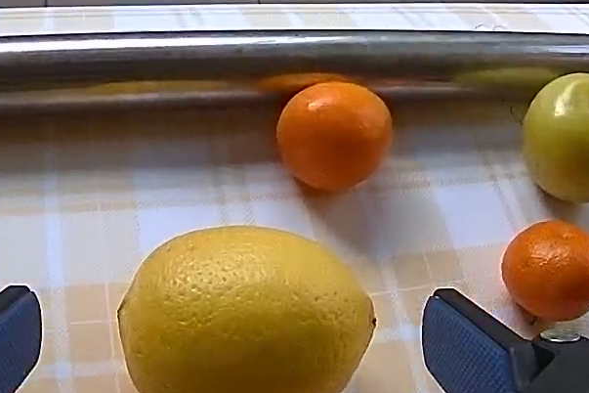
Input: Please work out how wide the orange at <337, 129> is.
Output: 38 mm
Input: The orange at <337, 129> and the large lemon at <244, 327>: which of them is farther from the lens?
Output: the orange
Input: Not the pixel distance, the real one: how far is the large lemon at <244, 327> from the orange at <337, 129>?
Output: 89 mm
